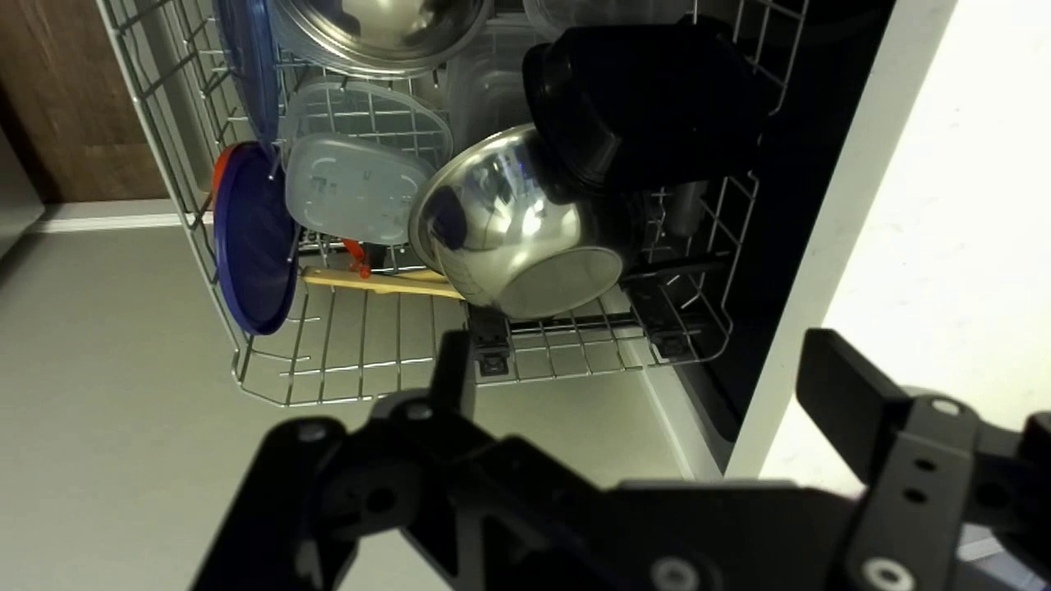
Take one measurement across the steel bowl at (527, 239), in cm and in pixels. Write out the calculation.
Physical span ≈ 21.6 cm
Edge pixels: (443, 167), (600, 295)
Span in the image = √((600 - 443)² + (295 - 167)²) = 203 px
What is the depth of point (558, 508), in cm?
8.3
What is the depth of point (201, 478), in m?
0.749
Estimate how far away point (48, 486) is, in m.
0.729
